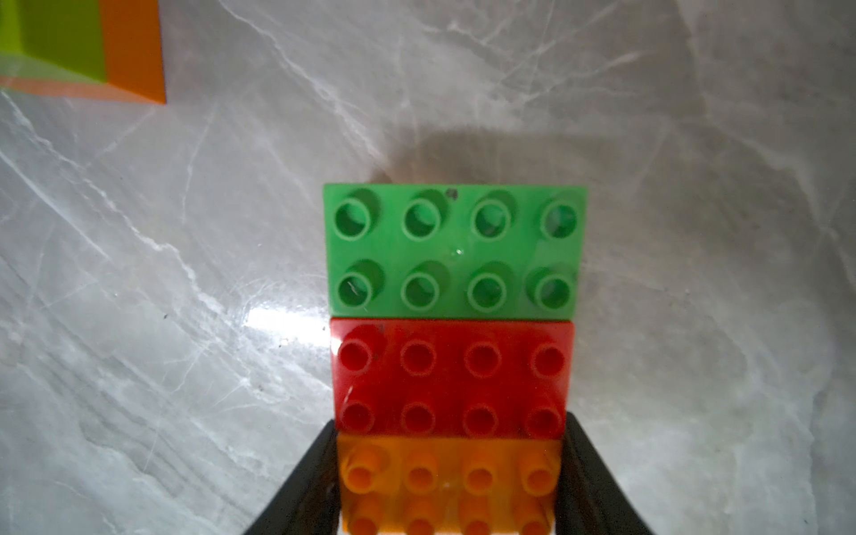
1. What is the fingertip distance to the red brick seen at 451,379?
31 mm
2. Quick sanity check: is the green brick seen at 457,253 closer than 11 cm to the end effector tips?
yep
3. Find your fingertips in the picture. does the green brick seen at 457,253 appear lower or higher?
higher
